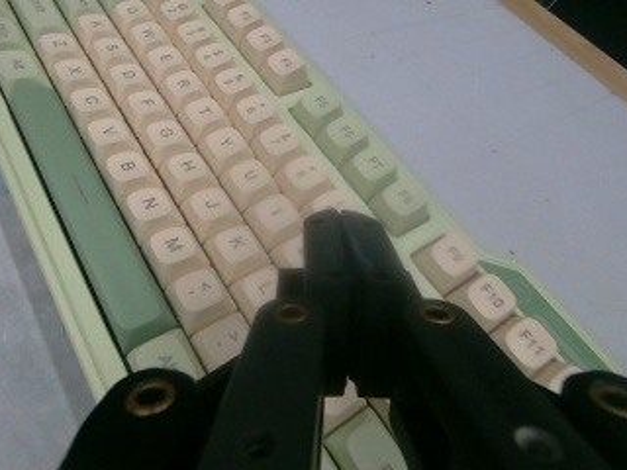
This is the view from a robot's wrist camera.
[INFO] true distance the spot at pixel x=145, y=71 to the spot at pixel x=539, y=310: 19.0 cm.
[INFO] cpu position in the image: Not visible.
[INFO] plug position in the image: Plug not found.
